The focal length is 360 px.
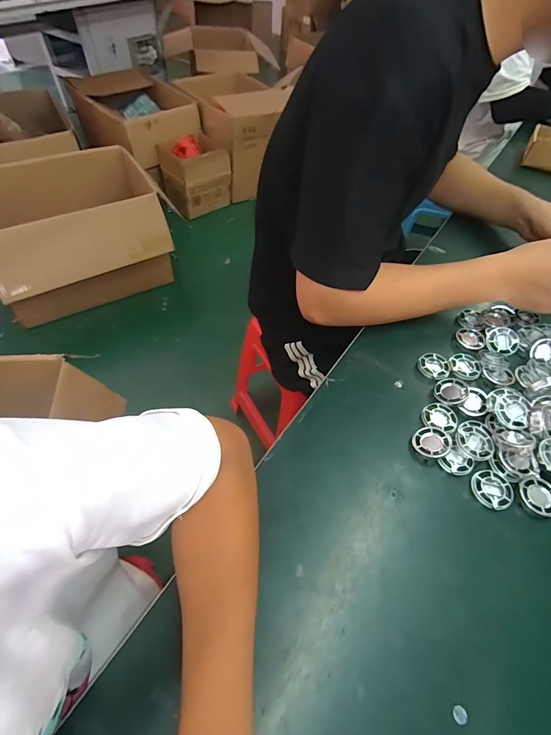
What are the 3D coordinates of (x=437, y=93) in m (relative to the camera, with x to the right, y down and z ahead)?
(0.156, -0.265, 0.349)

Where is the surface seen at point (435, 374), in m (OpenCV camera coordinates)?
(0.206, 0.009, 0.465)

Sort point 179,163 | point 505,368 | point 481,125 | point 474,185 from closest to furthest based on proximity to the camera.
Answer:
point 505,368 < point 474,185 < point 481,125 < point 179,163

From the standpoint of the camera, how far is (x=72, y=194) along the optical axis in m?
1.414

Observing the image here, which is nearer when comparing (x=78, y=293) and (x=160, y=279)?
(x=78, y=293)

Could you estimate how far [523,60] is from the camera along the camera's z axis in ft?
3.163

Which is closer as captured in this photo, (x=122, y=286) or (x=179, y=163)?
(x=122, y=286)

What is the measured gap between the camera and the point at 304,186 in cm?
42.5

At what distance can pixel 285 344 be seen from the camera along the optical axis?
708 mm

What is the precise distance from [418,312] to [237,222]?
5.670ft

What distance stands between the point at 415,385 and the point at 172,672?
14.99 inches

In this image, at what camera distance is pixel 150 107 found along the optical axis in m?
1.899

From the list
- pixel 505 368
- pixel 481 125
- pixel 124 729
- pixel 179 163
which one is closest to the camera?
pixel 124 729

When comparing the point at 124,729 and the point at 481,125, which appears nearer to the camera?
the point at 124,729

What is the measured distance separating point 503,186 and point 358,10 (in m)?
0.389

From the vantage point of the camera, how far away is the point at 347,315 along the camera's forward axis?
49.0 cm

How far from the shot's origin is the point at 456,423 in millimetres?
419

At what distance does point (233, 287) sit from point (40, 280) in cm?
74.1

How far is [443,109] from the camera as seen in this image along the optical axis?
0.355 metres

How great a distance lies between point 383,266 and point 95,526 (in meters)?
0.432

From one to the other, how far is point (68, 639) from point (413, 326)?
19.54 inches

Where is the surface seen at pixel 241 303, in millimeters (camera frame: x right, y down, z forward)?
(-147, -273, 1548)

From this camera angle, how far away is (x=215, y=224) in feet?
6.536
